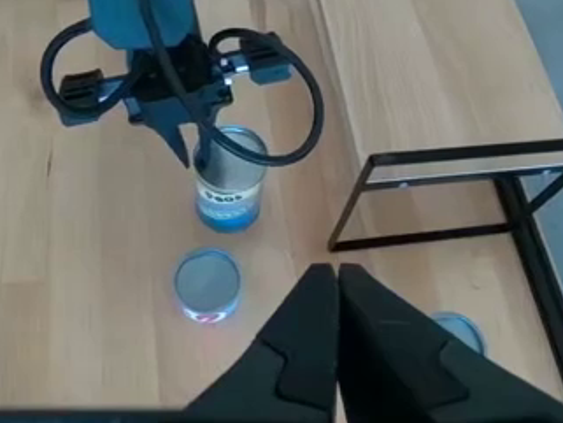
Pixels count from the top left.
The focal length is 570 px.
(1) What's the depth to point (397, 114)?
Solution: 48.5 centimetres
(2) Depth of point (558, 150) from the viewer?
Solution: 45.8 centimetres
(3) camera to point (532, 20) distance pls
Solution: 189.2 centimetres
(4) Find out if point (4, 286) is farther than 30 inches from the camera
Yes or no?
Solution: no
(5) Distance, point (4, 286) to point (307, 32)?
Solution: 45.4 centimetres
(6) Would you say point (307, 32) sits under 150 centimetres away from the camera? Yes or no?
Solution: yes
